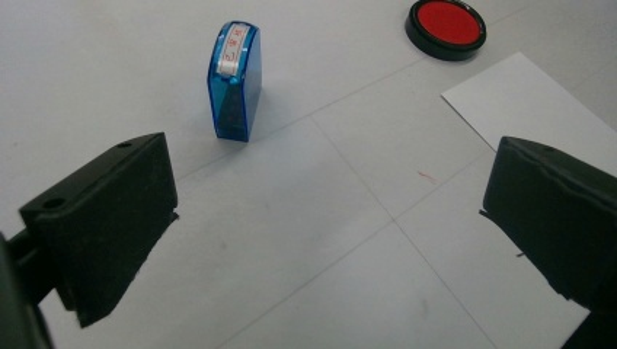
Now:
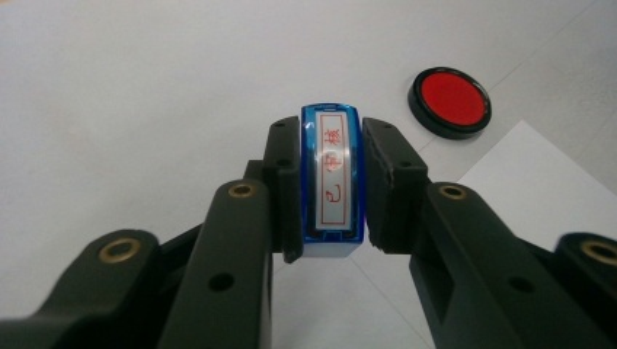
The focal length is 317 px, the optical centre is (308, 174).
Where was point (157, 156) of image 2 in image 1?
[169, 43]
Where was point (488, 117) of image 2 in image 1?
[482, 38]
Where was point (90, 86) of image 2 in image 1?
out of view
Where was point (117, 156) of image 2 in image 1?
[134, 39]
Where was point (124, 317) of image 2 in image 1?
on the gripper
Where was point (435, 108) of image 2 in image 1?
[429, 28]
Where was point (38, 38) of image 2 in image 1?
out of view
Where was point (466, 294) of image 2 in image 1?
on the gripper
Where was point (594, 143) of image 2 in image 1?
[593, 78]
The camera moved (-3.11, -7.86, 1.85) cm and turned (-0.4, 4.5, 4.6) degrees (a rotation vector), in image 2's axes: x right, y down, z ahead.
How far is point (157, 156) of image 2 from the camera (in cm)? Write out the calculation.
Same point in image 1: (169, 43)
Lens distortion: small
Without the rotation = (169, 43) rotated by (0.4, -4.5, -4.6) degrees = (127, 48)
Shift in y = 48 - 156 = -108 px
Pixels from centre = 48 - 174 = -126 px
Depth = (focal length * move down - pixels from centre * move ahead) / shift = (317 * (-7.86) - (-126) * 1.85) / (-108) = (-2491.62 - (-233.1)) / (-108) = -2258.52 / (-108) = 20.9 cm
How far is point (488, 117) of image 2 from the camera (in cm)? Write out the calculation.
Same point in image 1: (482, 38)
Lens distortion: small
Without the rotation = (482, 38) rotated by (0.4, -4.5, -4.6) degrees = (440, 28)
Shift in y = 28 - 117 = -89 px
Pixels from centre = 28 - 174 = -146 px
Depth = (focal length * move down - pixels from centre * move ahead) / shift = (317 * (-7.86) - (-146) * 1.85) / (-89) = (-2491.62 - (-270.1)) / (-89) = -2221.52 / (-89) = 25.0 cm
